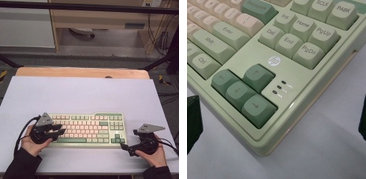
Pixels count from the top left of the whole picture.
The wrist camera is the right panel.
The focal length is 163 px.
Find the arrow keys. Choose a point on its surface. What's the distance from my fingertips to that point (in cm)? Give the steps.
Where the fingertips would meet: at (277, 98), depth ≈ 11.2 cm
Arrow keys: at (245, 89), depth ≈ 11.5 cm
Forward = object depth - fingertip depth = 11.5 - 11.2 = 0.3 cm
Right of the fingertips ≈ -2.3 cm
Down from the fingertips ≈ -0.6 cm
Straight-line distance = √(forward² + right² + down²) = √(0.3² + (-2.3)² + (-0.6)²) = 2.4 cm
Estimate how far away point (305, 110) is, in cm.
12.4
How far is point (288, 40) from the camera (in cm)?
12.9
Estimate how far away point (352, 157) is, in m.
0.107
